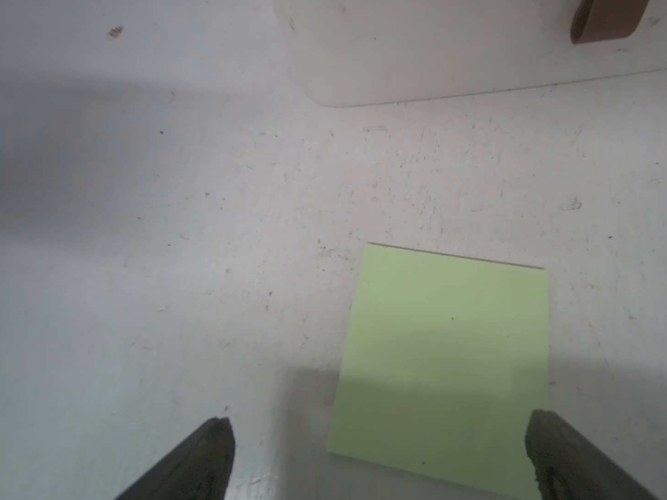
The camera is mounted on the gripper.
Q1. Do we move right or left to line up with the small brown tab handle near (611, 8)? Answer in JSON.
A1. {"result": "right"}

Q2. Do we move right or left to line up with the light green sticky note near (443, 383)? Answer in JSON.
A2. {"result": "right"}

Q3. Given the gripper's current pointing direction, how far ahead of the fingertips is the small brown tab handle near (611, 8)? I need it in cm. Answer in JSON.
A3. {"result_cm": 7.4}

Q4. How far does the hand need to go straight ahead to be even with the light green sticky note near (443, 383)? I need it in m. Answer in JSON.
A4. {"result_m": 0.024}

